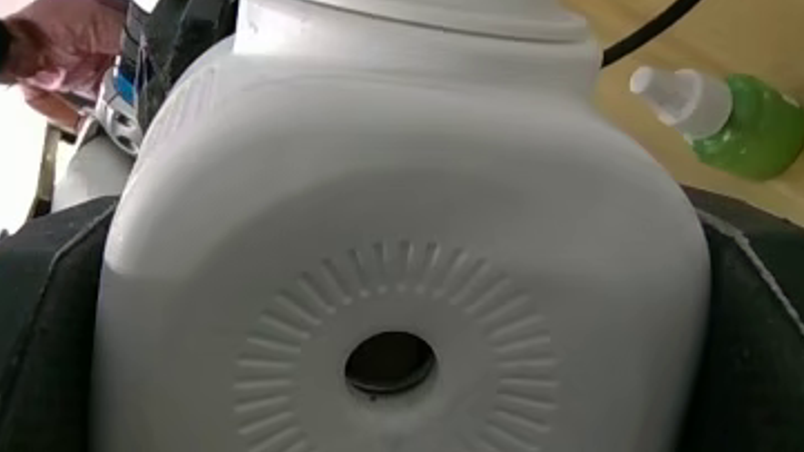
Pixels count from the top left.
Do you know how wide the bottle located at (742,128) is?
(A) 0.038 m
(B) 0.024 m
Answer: A
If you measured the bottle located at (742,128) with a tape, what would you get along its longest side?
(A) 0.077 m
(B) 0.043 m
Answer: A
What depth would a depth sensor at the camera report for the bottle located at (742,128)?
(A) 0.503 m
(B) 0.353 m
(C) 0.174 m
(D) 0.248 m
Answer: B
